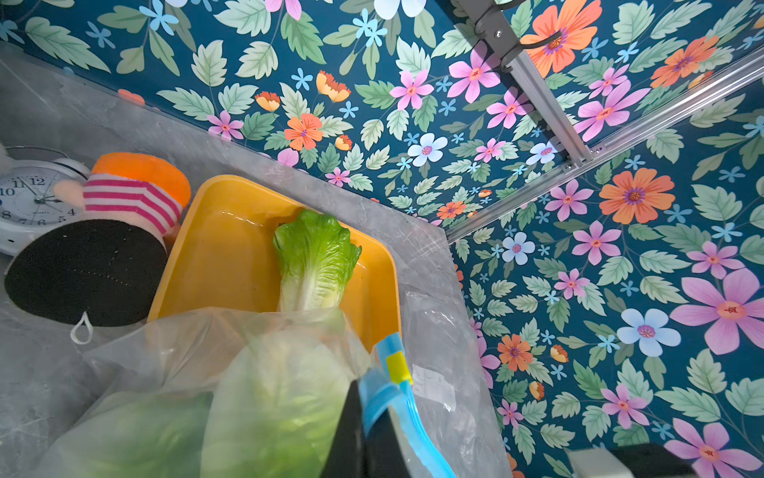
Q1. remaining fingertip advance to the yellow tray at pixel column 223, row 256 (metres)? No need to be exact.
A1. 0.28 m

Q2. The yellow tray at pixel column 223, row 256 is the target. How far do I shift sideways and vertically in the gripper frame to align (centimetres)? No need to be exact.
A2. 21 cm to the left, 11 cm down

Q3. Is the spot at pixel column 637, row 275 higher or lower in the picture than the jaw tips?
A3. higher

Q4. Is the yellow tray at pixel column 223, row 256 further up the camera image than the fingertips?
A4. yes

